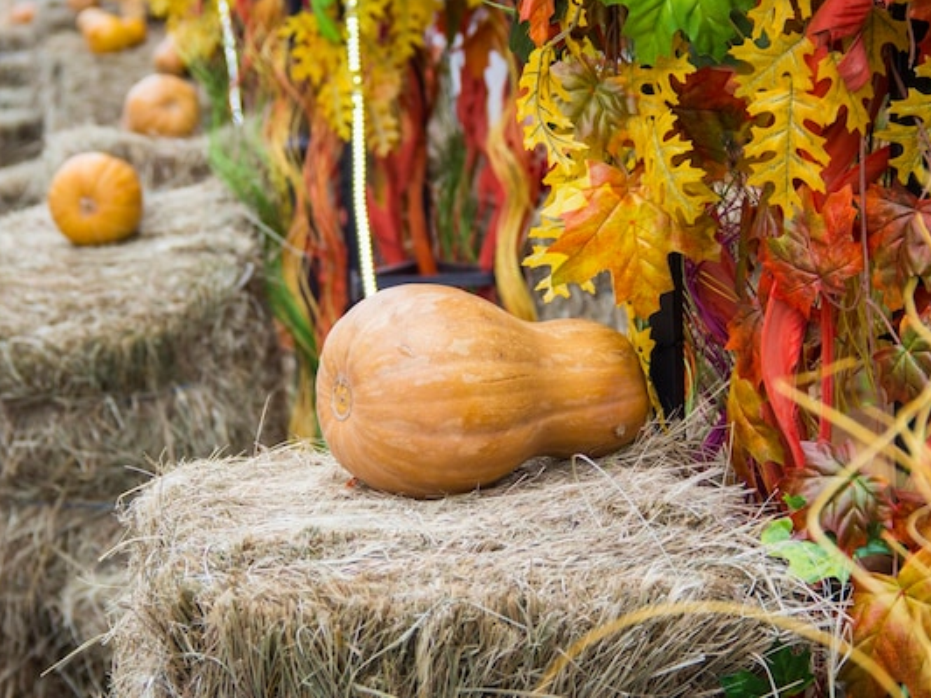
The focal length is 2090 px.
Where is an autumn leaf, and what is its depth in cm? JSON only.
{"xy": [623, 240], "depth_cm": 191.7}
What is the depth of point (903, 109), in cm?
175.4
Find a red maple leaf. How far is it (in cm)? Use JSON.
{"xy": [816, 252], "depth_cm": 179.6}
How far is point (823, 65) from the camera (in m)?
1.77
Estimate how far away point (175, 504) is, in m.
1.97
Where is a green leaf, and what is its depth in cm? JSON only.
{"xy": [804, 553], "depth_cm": 178.0}
